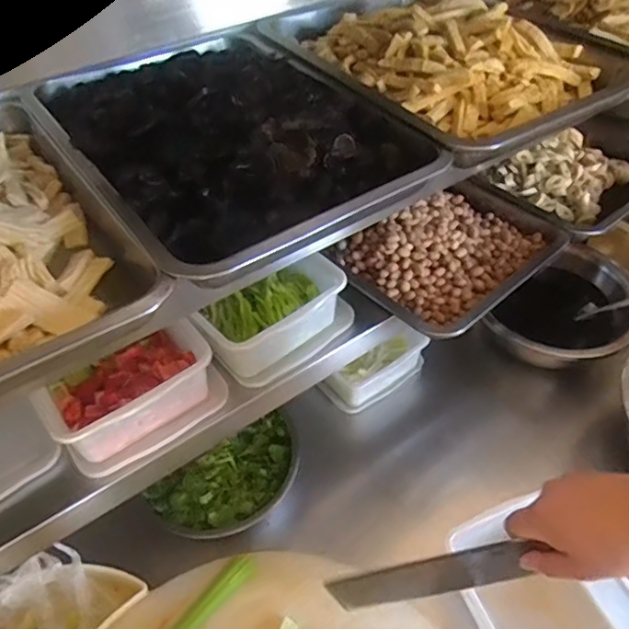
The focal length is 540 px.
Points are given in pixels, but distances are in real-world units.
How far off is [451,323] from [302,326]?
0.601 feet

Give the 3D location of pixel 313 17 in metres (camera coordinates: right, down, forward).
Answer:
(-0.002, -0.391, 0.715)

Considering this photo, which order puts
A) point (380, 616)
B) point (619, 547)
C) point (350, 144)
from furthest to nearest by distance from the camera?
point (380, 616), point (350, 144), point (619, 547)

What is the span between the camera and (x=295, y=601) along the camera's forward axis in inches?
24.48

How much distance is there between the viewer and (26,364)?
0.374 m

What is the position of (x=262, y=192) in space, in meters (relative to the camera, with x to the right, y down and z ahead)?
(-0.043, -0.100, 0.447)

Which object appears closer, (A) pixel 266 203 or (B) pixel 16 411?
(A) pixel 266 203

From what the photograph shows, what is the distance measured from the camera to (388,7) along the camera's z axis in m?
0.790

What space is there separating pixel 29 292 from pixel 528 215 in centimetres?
65.6

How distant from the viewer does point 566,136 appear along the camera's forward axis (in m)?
0.924

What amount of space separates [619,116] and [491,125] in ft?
2.105

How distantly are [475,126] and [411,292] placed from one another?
0.215 metres

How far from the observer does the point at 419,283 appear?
2.269ft

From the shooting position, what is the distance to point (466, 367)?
96.1 centimetres

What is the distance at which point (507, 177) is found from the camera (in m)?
0.850

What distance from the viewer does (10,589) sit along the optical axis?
2.019 feet

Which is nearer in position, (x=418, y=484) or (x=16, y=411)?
(x=16, y=411)

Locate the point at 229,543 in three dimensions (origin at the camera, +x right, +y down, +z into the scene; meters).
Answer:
(-0.117, 0.315, 0.748)

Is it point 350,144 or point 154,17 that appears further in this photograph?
point 154,17

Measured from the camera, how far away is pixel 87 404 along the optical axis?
579mm

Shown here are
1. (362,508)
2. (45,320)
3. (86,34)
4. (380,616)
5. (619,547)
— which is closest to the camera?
(45,320)

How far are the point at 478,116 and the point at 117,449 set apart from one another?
1.672 ft

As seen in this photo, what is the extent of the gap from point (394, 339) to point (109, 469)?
0.494m
